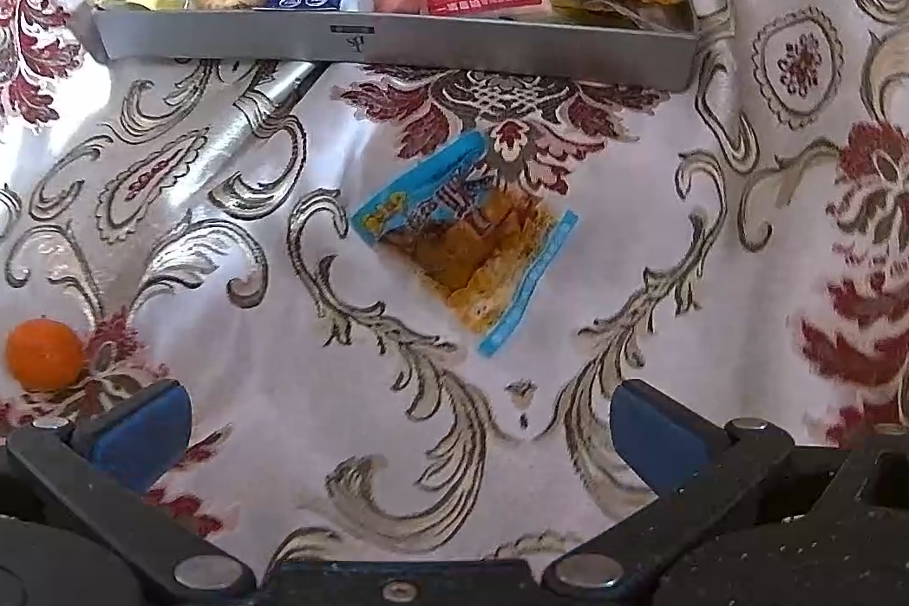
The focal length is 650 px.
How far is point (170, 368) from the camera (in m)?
0.278
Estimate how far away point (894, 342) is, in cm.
19.7
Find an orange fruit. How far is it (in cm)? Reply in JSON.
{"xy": [43, 353], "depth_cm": 25.7}
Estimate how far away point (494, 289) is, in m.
0.290
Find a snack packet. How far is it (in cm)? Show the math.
Pixel: (481, 239)
Edges: (410, 169), (534, 290)
Apparent size = sqrt((534 - 410)^2 + (290 - 169)^2) = 173 px
Physical size: about 7.9 cm
Depth = focal length * physical size / apparent size = 650 * 7.9 / 173 = 29.7 cm
